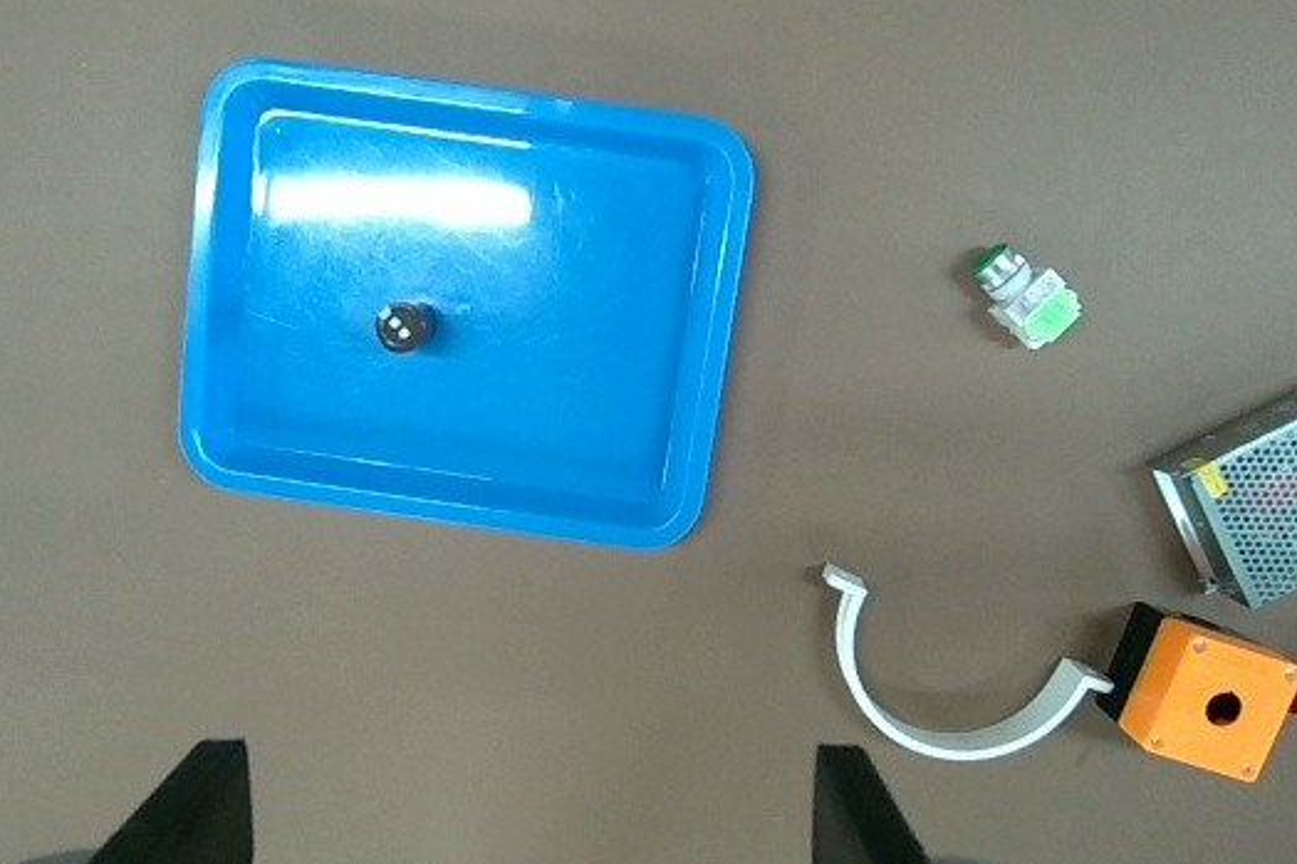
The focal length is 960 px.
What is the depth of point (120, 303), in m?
0.62
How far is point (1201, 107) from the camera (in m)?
0.58
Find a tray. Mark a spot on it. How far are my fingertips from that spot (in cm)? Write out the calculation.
Where the fingertips would meet: pixel (531, 799), depth ~ 16.4 cm
Tray: pixel (466, 290), depth ~ 61.0 cm
Forward = object depth - fingertip depth = 61.0 - 16.4 = 44.6 cm
Right of the fingertips ~ -6.9 cm
Down from the fingertips ~ -15.5 cm
Distance = sqrt(forward**2 + right**2 + down**2) = sqrt(44.6**2 + (-6.9)**2 + (-15.5)**2) = 47.7 cm
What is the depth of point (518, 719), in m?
0.66
